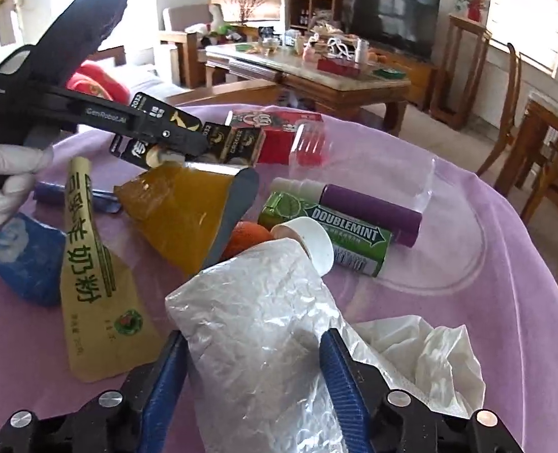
Input: I need the actual distance from the surface at [292, 146] to the surface at [363, 449], not the on-screen one. Measure in inches. Format: JSON
Output: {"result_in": 8.5}
Input: I'd like the distance from the camera to the surface at [212, 418]. Measure in inches. Format: JSON
Output: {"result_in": 3.7}
Input: distance the surface at [212, 418] and the surface at [132, 9]
Measure in inches. Format: JSON
Output: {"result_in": 135.5}
